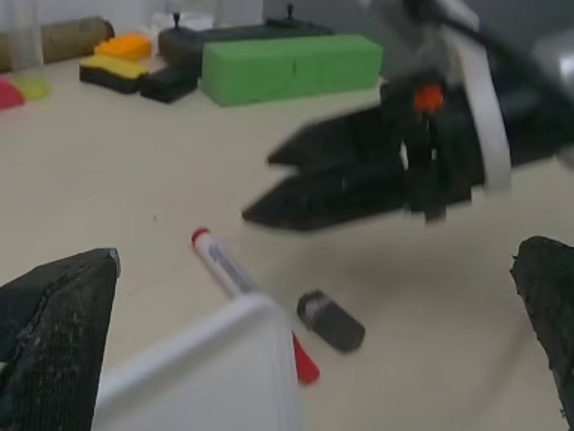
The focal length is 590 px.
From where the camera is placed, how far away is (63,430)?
7.5 centimetres

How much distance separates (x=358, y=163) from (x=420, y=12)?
73 millimetres

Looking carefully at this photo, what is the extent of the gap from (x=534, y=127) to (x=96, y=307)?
22.6 cm

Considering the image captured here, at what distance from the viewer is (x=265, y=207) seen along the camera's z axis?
1.017 feet

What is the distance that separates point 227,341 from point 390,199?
0.113 m

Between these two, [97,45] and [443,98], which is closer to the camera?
[443,98]

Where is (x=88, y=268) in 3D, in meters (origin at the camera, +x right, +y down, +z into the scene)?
(-0.029, 0.008, 0.088)

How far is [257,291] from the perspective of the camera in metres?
0.376

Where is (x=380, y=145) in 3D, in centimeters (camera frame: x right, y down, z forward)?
(4.4, -3.3, 28.0)

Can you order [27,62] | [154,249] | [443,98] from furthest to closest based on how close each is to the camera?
[27,62] → [154,249] → [443,98]

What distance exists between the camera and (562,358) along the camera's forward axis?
0.291 ft

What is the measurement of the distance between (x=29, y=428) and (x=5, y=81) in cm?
63.7

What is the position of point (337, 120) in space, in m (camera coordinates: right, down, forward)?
(0.025, -0.047, 0.296)

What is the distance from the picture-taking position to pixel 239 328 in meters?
0.203

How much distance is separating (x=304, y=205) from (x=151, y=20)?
696mm

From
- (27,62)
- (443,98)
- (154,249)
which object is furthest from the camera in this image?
(27,62)

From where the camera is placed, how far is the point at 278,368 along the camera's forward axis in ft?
0.724

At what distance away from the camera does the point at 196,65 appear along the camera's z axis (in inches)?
27.90

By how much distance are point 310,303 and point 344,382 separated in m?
0.051

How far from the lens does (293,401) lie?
22.9 centimetres

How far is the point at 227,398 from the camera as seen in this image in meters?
0.207

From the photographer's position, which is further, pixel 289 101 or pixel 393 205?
pixel 289 101
